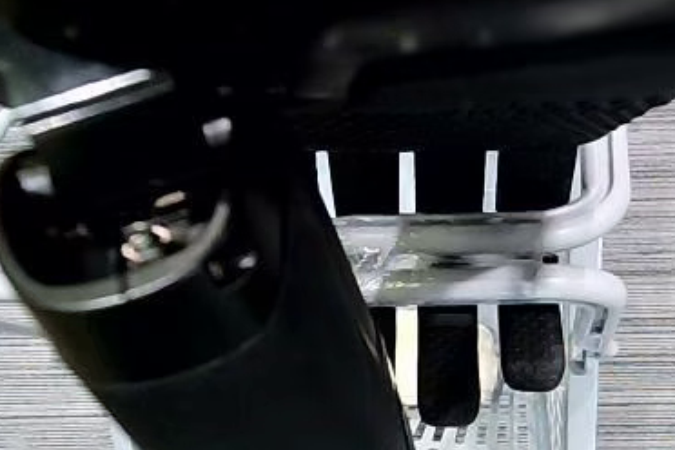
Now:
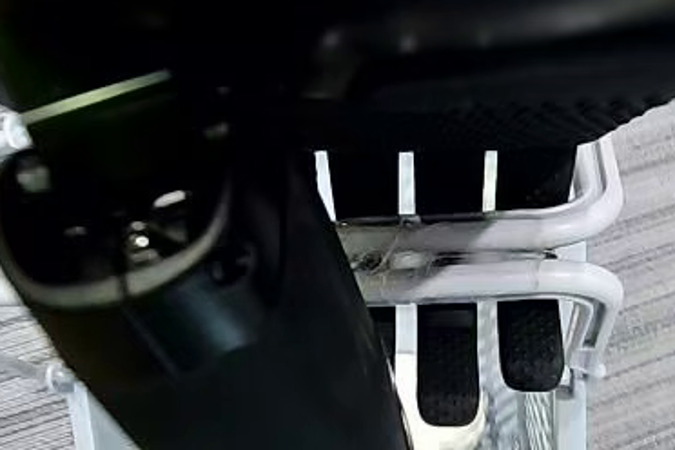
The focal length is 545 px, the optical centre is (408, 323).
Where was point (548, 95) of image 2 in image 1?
on the gripper
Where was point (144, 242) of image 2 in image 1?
on the gripper
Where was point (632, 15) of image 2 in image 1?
on the gripper
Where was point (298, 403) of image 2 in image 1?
on the gripper
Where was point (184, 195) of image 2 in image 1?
on the gripper
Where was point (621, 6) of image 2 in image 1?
on the gripper
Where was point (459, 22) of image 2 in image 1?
on the gripper
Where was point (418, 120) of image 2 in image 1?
on the gripper
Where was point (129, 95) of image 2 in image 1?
on the gripper
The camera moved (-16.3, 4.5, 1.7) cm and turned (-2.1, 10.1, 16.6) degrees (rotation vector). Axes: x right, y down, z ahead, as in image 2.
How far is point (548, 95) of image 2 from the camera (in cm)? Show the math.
Match in image 1: it moves with the camera, so can't triangulate
Estimated depth ~ 5.5 cm
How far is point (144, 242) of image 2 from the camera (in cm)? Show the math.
Match in image 1: it moves with the camera, so can't triangulate
Estimated depth ~ 4.6 cm
